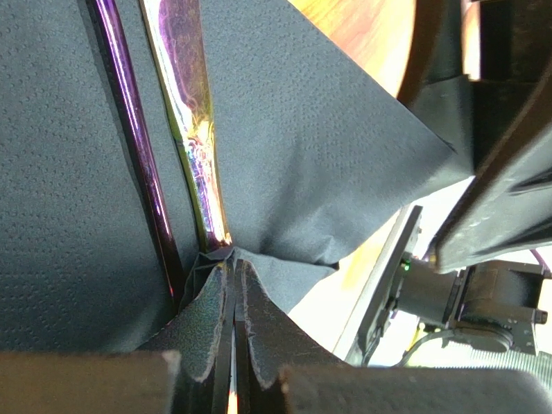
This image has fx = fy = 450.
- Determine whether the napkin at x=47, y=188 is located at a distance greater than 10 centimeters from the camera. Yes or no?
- No.
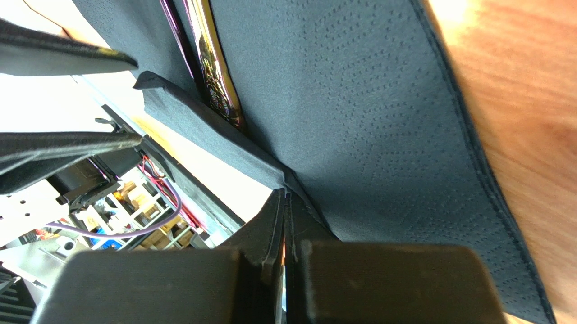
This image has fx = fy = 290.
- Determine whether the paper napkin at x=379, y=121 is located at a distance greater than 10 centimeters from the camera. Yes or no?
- No.
